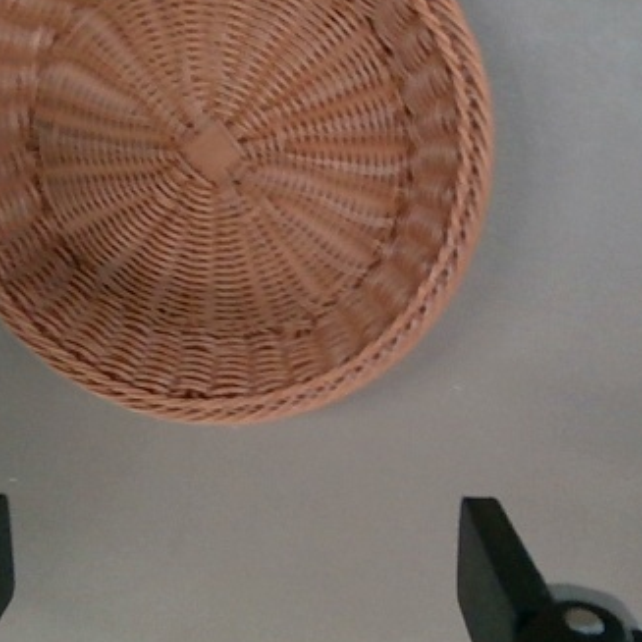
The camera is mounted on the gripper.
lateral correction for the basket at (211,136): Left
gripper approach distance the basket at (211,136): 275 millimetres
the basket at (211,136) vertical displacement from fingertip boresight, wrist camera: Up: 78 millimetres
